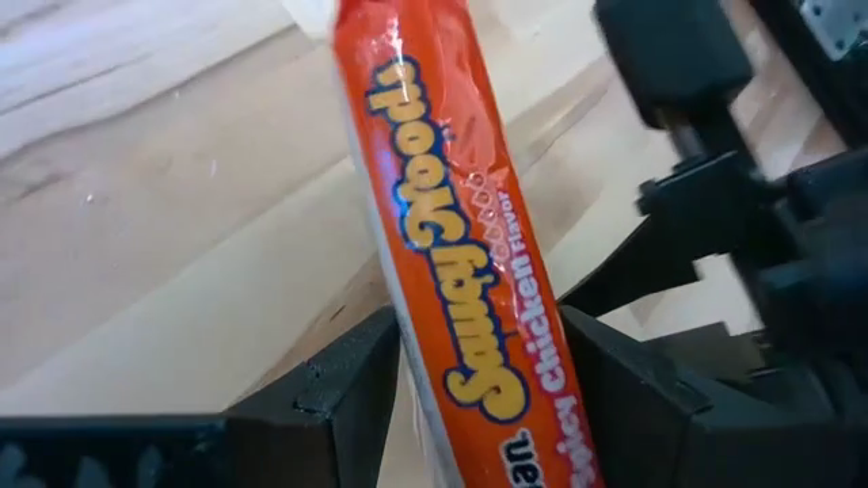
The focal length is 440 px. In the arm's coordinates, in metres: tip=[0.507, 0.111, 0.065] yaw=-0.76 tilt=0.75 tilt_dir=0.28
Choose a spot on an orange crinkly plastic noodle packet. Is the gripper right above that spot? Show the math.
Orange crinkly plastic noodle packet: pixel (455, 258)
Going straight down, the gripper lands at: (392, 341)
Gap right in the picture ≈ -0.022 m, ignoring height (the point only appears right of the landing spot because of the viewpoint)
Gap up in the picture ≈ 0.008 m
Picture right, in the arm's axes = (cos(yaw), sin(yaw)) = (cos(-0.76), sin(-0.76)) = (0.725, -0.689)
Picture up, in the arm's axes = (-sin(yaw), cos(yaw)) = (0.689, 0.725)
Move = gap right · picture right + gap up · picture up = -0.022 · (0.725, -0.689) + 0.008 · (0.689, 0.725) = (-0.010, 0.021) m
New position = tip + move = (0.507, 0.111) + (-0.010, 0.021) = (0.497, 0.132) m
Length of the move = √((-0.010)² + 0.021²) = 0.023 m
Lined up (within 0.02 m)? 0.023 ≥ 0.02, so no
